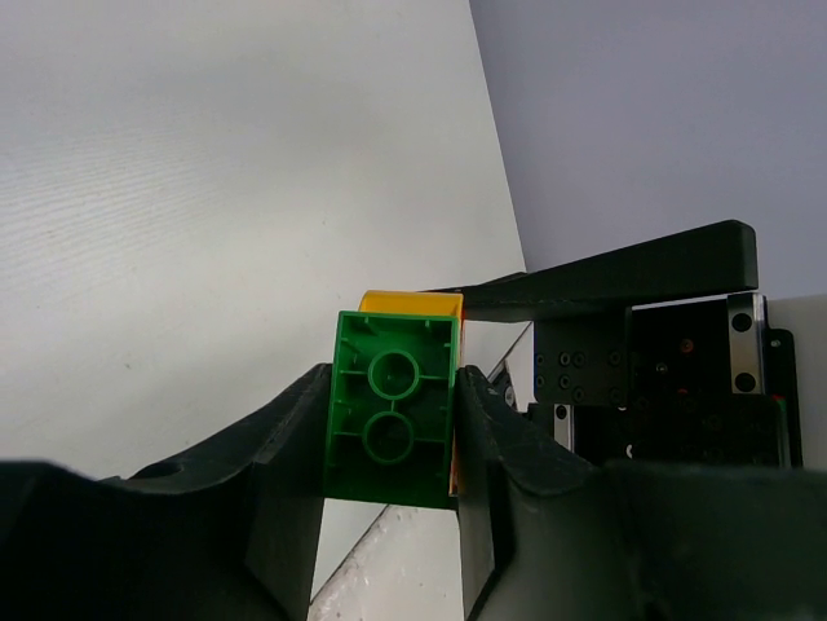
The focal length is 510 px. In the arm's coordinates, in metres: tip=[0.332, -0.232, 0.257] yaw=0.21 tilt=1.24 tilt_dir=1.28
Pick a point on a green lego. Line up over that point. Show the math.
Green lego: pixel (394, 361)
Where the gripper would land: (64, 368)
Gap right in the picture ≈ -0.013 m (as if seen from straight overhead; perspective puts the point's pixel right of the landing spot)
Gap up in the picture ≈ 0.004 m
Picture right, in the arm's axes = (cos(yaw), sin(yaw)) = (cos(0.21), sin(0.21)) = (0.978, 0.208)
Picture up, in the arm's axes = (-sin(yaw), cos(yaw)) = (-0.208, 0.978)
Move = gap right * picture right + gap up * picture up = -0.013 * (0.978, 0.208) + 0.004 * (-0.208, 0.978) = (-0.014, 0.001) m
Goal = tip + move = (0.332, -0.232) + (-0.014, 0.001) = (0.318, -0.231) m
Length of the move = sqrt((-0.014)^2 + 0.001^2) = 0.014 m
Lined up before the move (within 0.02 m)? 0.014 < 0.02, so yes
